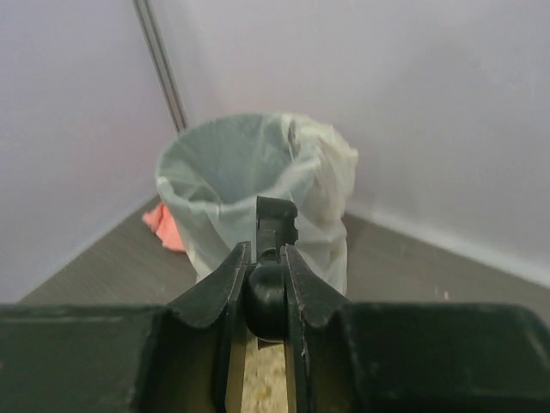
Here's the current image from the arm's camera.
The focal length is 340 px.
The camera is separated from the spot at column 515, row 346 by 3.2 centimeters.
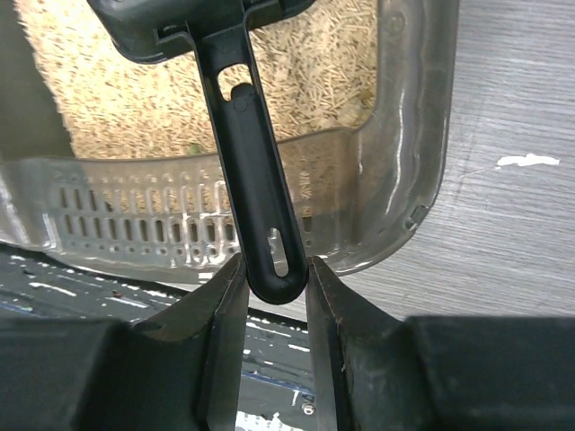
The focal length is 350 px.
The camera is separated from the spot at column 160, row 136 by 23.5 centimeters.
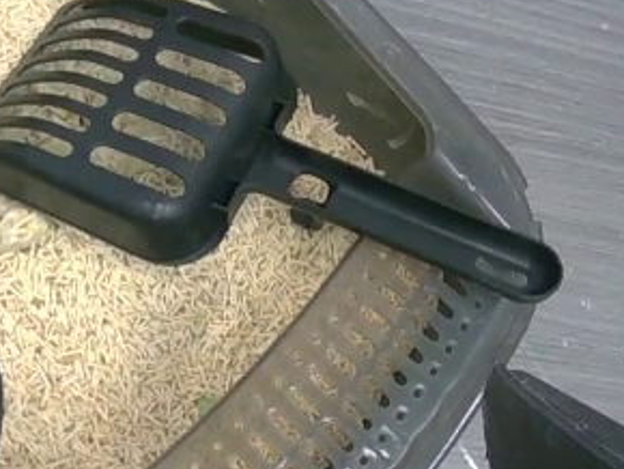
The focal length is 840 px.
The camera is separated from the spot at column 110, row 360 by 32.2 centimeters.
